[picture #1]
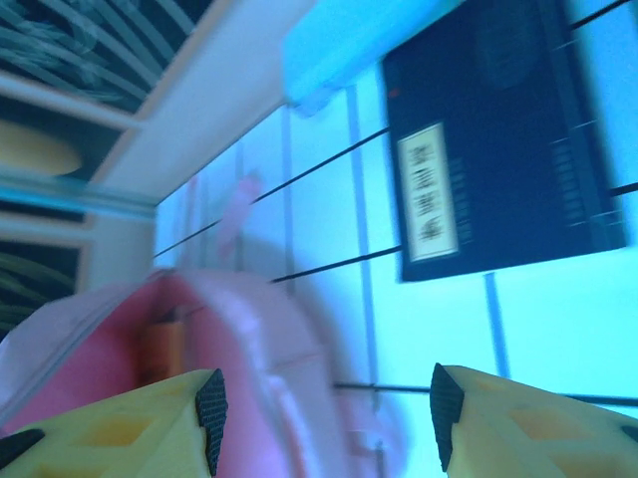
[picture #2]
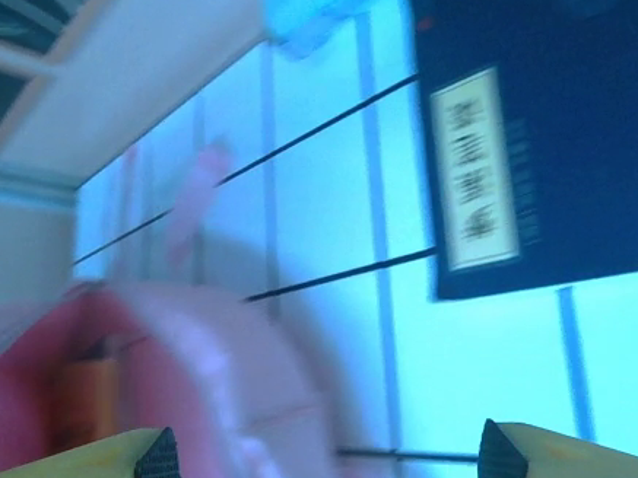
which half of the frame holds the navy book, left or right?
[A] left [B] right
B
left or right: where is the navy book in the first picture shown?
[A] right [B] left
A
